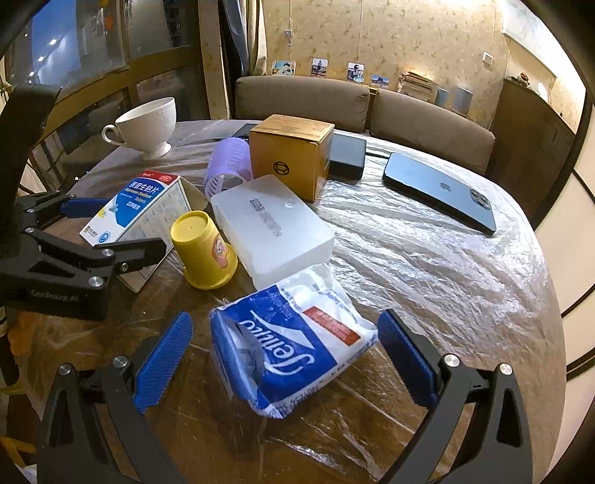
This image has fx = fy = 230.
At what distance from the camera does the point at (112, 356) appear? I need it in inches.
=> 4.1 in.
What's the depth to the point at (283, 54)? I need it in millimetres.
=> 1255 mm.
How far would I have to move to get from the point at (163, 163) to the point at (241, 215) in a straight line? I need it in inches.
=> 7.1 in.
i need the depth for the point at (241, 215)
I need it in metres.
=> 0.145 m.
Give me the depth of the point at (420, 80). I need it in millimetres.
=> 1051 mm.
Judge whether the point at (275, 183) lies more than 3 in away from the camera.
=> Yep.
